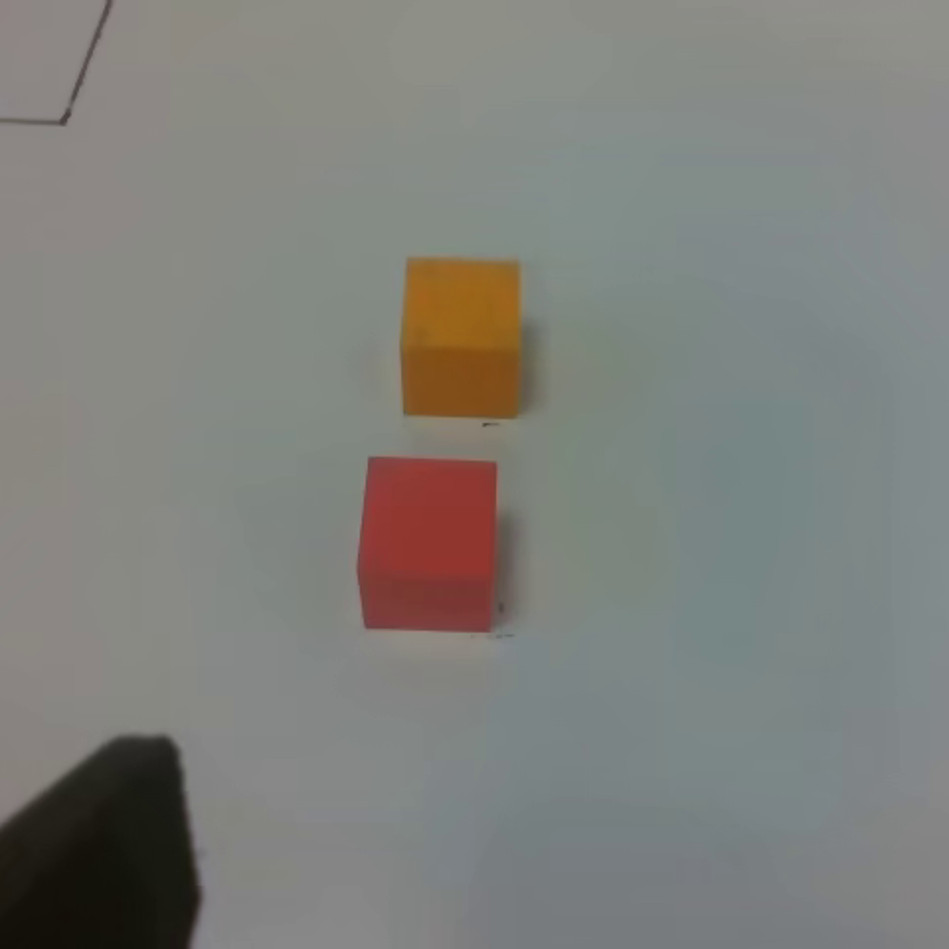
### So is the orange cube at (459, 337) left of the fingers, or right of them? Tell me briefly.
Confirmed: left.

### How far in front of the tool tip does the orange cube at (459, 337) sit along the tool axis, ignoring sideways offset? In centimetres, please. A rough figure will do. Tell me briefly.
The orange cube at (459, 337): 30 cm.

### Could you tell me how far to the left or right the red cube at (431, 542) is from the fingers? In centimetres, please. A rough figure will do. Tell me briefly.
I'd say 3 cm left.

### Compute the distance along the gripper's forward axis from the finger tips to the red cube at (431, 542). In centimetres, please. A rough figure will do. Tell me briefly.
That'd be 23 cm.

